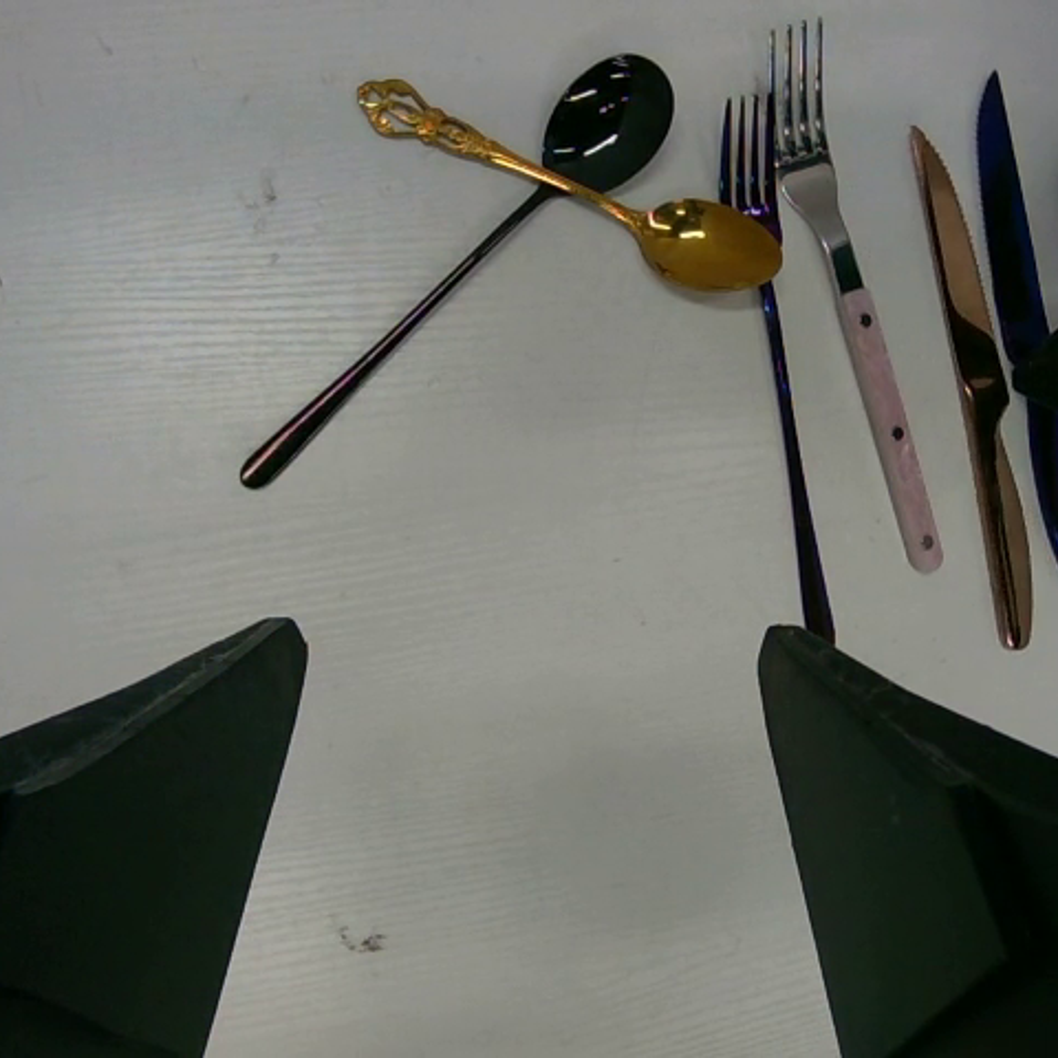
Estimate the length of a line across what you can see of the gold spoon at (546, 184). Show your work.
Real span ~ 15.7 cm
Endpoints: (367, 115), (774, 273)
Apparent span = sqrt((774 - 367)**2 + (273 - 115)**2) = 437 px
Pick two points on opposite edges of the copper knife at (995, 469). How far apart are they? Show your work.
Real span ~ 20.2 cm
Endpoints: (940, 157), (1026, 641)
Apparent span = sqrt((1026 - 940)**2 + (641 - 157)**2) = 492 px
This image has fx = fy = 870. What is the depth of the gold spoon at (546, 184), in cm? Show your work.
Depth = focal length * real span / apparent span = 870 * 15.7 / 437 = 31.3 cm
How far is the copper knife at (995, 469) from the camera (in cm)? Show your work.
Depth = focal length * real span / apparent span = 870 * 20.2 / 492 = 35.7 cm
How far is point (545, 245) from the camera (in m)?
0.319
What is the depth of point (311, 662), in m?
0.310
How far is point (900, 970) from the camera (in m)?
0.090
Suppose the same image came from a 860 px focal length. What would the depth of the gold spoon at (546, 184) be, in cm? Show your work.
Depth = focal length * real span / apparent span = 860 * 15.7 / 437 = 30.9 cm
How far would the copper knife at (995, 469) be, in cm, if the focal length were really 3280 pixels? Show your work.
Depth = focal length * real span / apparent span = 3280 * 20.2 / 492 = 134.7 cm
